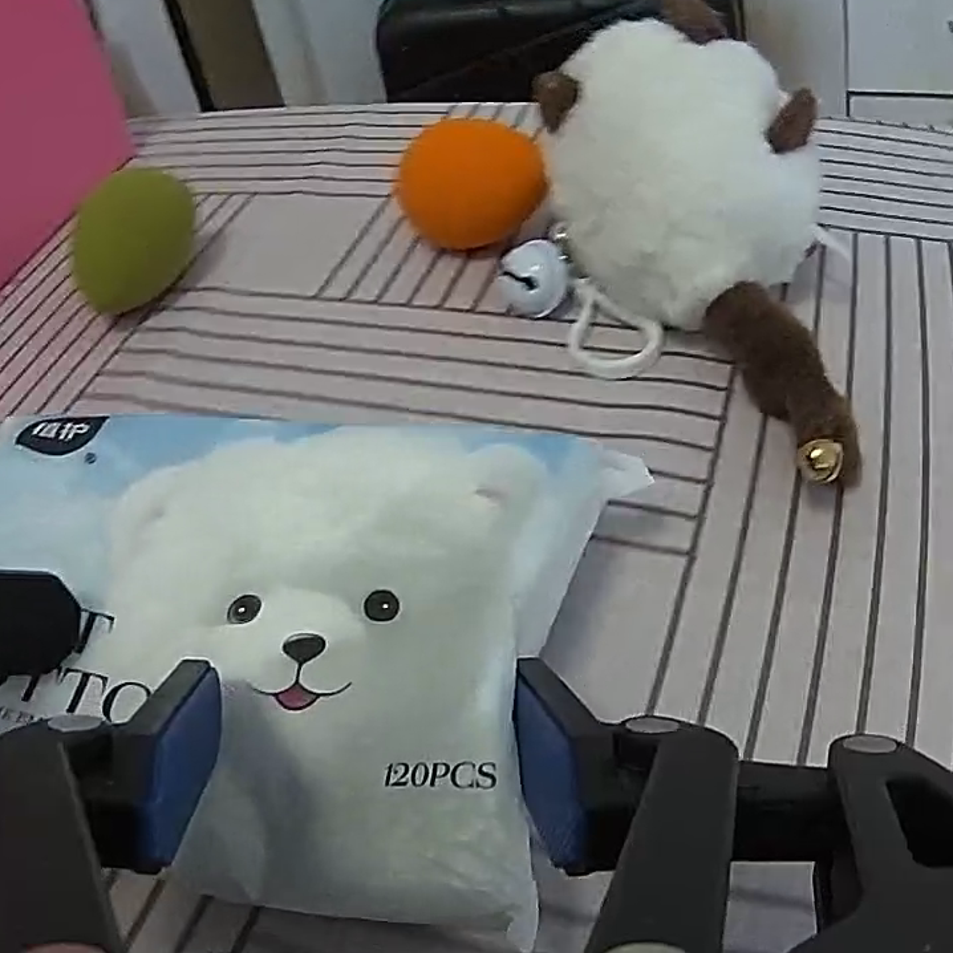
Prompt: Which direction, right or left, would the green egg-shaped sponge need to go to end up on the other side of the orange toy as seen by the camera?
Response: right

Prompt: Taking max over x of the image's centre point and the green egg-shaped sponge, which would be picked, the centre or the object?
Response: the centre

